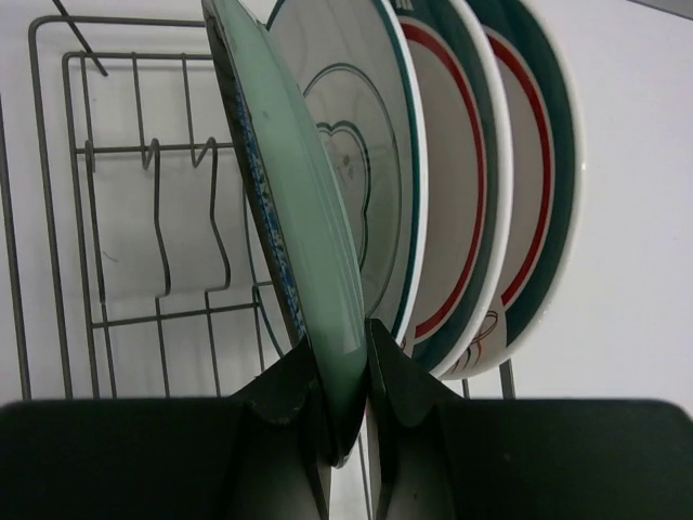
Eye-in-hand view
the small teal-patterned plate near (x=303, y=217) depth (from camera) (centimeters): 9.7
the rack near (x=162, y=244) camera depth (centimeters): 29.2
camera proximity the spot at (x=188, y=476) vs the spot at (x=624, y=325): spot at (x=188, y=476)
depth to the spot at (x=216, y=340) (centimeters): 29.8
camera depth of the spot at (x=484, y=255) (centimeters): 14.6
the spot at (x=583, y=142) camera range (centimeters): 14.2
